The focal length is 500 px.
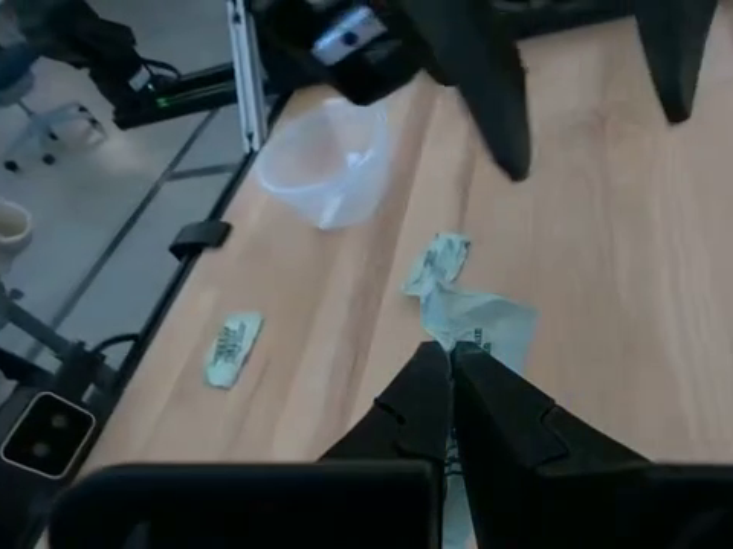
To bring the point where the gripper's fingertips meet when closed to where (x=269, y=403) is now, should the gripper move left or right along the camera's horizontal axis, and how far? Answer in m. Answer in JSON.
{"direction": "left", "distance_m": 0.076}

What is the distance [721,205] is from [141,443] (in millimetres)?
378

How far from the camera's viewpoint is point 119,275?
209.6 cm

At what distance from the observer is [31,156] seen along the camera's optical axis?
3.51 meters

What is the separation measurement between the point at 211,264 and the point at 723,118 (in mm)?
388

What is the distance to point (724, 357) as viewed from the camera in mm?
217

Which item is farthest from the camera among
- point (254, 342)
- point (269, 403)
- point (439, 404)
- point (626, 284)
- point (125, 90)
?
point (125, 90)

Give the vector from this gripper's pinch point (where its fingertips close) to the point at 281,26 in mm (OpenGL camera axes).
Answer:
(-46, 104, -62)

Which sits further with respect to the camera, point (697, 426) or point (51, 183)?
point (51, 183)

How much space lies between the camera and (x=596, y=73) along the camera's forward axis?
38.6cm

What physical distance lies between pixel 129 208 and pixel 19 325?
1.85 metres

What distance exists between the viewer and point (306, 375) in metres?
0.30

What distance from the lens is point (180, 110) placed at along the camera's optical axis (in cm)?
64.9

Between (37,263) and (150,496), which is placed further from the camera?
(37,263)

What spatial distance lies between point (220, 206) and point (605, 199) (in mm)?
331

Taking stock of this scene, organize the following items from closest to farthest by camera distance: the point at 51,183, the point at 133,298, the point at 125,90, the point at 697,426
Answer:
the point at 697,426, the point at 125,90, the point at 133,298, the point at 51,183

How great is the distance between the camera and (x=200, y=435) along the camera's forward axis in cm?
30.7

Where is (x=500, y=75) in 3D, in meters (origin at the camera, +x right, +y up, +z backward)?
(0.032, 0.048, -0.118)

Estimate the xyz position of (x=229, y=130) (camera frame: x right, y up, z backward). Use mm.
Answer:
(-698, 743, -2599)

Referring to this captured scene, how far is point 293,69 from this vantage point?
1.792ft

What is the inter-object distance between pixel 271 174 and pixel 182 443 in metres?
0.19

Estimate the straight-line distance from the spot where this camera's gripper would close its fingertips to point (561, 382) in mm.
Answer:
159

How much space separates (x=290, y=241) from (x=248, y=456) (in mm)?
171

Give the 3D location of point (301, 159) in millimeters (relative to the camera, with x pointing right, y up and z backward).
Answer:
(-50, 91, -396)

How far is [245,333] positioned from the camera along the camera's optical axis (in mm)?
345

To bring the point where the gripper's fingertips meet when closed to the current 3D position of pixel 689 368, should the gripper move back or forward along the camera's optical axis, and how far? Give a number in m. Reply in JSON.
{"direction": "forward", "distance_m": 0.112}
